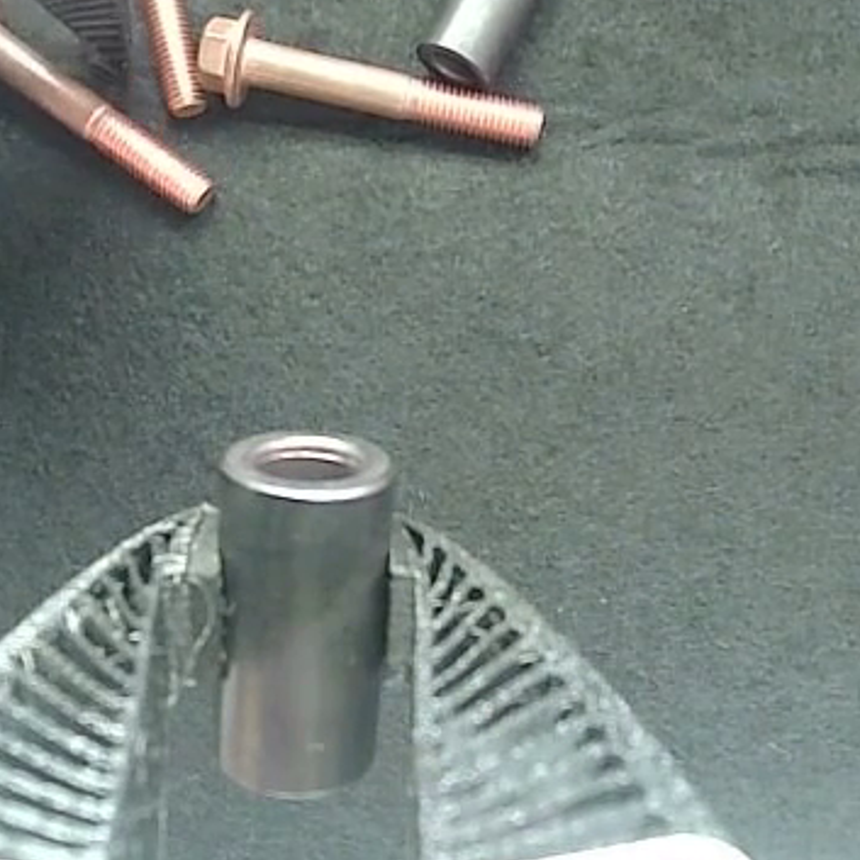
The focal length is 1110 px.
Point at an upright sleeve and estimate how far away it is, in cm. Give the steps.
Position in the image: (303, 600)
Opposite edges: (220, 611), (388, 619)
Span in pixels = sqrt((388 - 220)^2 + (619 - 611)^2) = 168 px
Actual span ≈ 1.8 cm
Distance from the camera = focal length * actual span / span in pixels = 1110 * 1.8 / 168 = 11.9 cm
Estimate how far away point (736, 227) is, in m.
0.235
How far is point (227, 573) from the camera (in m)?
0.121
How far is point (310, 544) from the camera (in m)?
0.115
